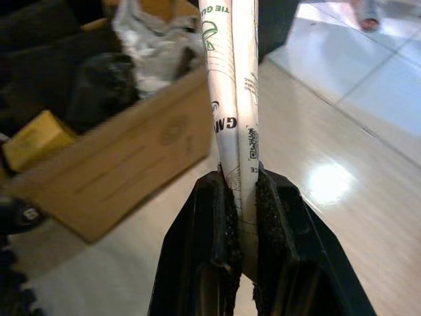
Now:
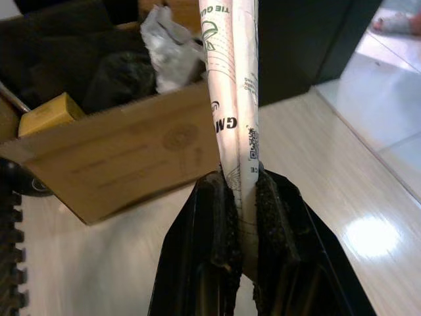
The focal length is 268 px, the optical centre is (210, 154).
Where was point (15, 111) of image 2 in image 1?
out of view
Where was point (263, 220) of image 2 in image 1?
on the gripper
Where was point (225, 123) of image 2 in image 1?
moved
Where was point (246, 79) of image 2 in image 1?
moved
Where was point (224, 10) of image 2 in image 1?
moved
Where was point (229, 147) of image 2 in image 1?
moved
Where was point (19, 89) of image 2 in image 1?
out of view
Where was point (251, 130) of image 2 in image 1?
moved
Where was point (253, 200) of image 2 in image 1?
on the gripper
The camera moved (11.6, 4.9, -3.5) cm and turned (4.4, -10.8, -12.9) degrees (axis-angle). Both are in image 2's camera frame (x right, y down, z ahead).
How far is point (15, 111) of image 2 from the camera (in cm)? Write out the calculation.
Same point in image 1: out of view, so can't triangulate
Depth ≈ 50.0 cm
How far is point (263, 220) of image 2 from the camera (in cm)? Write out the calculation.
Same point in image 1: it moves with the camera, so can't triangulate
Depth ≈ 6.8 cm
